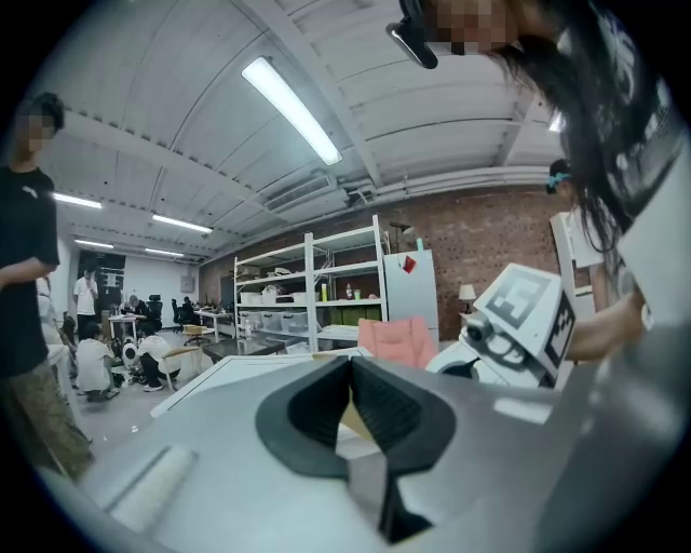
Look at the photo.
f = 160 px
In the comparison between pixel (271, 367) and pixel (385, 314), the closer to the camera is pixel (271, 367).
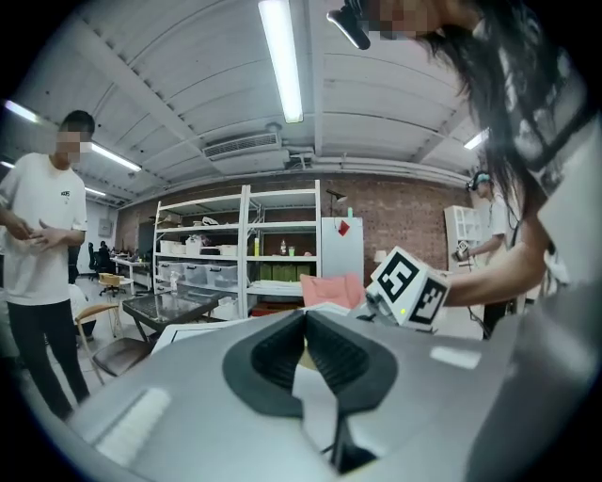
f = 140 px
In the comparison between pixel (425, 209) and pixel (340, 292), the closer to the camera is pixel (340, 292).
